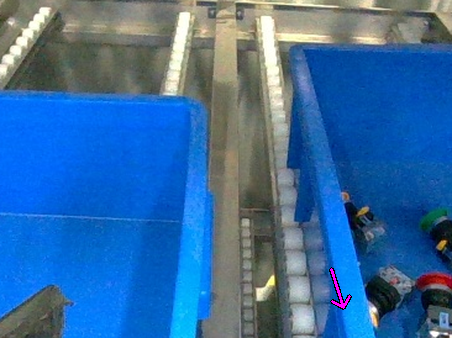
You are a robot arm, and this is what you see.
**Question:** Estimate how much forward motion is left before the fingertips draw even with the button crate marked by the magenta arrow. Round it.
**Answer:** 17 cm

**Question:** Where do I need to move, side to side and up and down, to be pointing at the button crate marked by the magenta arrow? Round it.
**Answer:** right: 7 cm / down: 16 cm

